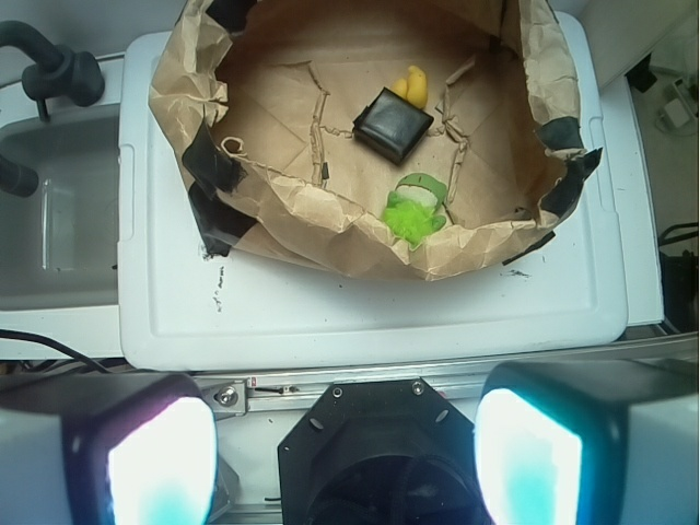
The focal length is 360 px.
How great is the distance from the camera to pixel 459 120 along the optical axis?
0.950 feet

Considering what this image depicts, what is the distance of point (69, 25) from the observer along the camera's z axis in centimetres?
27.8

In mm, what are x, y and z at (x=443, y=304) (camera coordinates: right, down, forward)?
(86, 28, 278)

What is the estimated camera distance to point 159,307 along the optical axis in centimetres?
28.2

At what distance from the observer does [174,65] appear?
0.640 ft

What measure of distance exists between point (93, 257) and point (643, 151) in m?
0.47

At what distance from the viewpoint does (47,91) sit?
0.28 meters

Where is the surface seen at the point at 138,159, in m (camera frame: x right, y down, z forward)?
(-0.160, -0.090, 0.290)

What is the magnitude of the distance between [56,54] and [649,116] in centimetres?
49.6

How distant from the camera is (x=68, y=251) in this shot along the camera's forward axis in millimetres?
290

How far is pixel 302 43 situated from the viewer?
0.968ft

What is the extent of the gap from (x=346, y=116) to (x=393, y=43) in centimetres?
7.6

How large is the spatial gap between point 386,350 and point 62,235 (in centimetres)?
28.4

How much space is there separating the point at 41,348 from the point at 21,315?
3.5 centimetres

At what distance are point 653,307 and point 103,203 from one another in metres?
0.46

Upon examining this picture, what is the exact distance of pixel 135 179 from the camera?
0.29m

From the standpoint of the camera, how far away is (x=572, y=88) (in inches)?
7.55

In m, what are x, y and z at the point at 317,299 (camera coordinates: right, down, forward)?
(-0.011, 0.024, 0.280)
